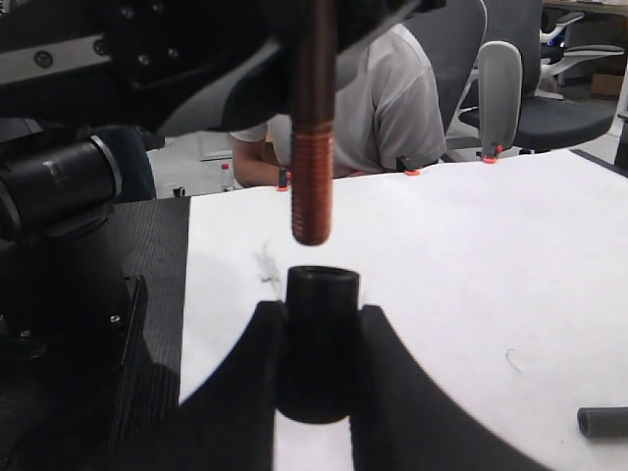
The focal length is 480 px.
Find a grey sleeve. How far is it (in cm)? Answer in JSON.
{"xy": [601, 422], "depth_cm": 30.4}
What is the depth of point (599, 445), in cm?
30.2
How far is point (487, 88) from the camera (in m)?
1.09
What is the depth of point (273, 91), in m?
0.17
